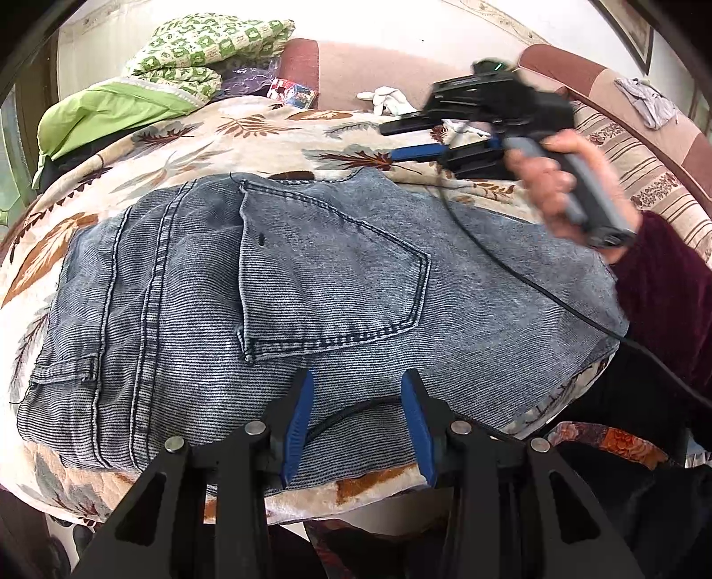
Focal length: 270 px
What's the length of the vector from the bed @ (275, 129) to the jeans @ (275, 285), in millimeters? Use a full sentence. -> A straight line from the bed @ (275, 129) to the jeans @ (275, 285) would be 393 mm long.
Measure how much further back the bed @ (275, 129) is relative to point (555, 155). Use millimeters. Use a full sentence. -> Along the depth axis, the bed @ (275, 129) lies beyond point (555, 155) by 232 mm.
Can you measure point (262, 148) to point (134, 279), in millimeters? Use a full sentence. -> Measured in 3D, the distance from point (262, 148) to point (134, 279) is 289 mm.
